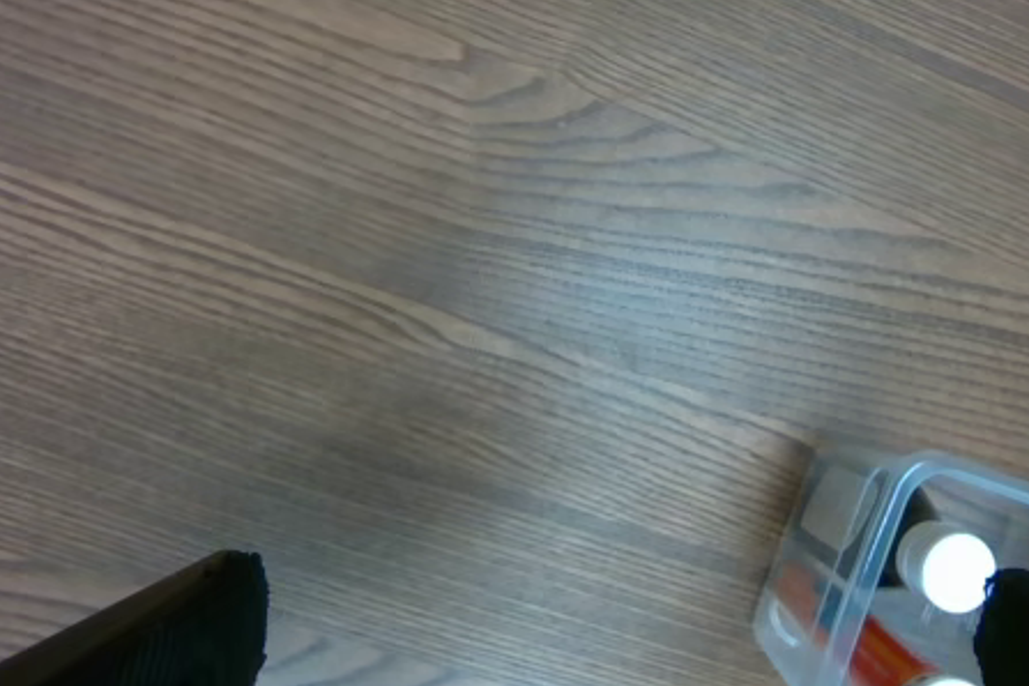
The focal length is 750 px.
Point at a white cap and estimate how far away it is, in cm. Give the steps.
Pixel: (947, 560)
Edge pixels: (928, 597), (962, 529)
Size in the image = √((962 − 928)² + (597 − 529)²) = 76 px
Physical size ≈ 2.8 cm
Depth = focal length × physical size ÷ size in the image = 750 × 2.8 ÷ 76 = 27.6 cm
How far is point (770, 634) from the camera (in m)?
0.374
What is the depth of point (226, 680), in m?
0.087
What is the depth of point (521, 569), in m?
0.361
